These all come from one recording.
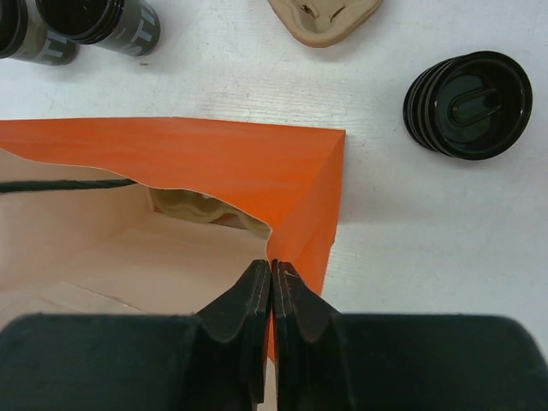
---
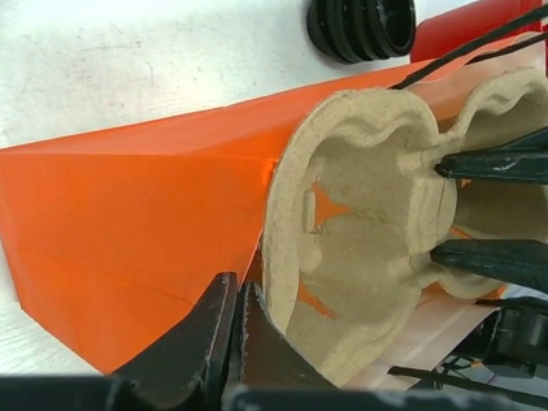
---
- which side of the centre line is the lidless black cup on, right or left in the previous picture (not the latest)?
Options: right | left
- left
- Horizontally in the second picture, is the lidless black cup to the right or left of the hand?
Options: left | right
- right
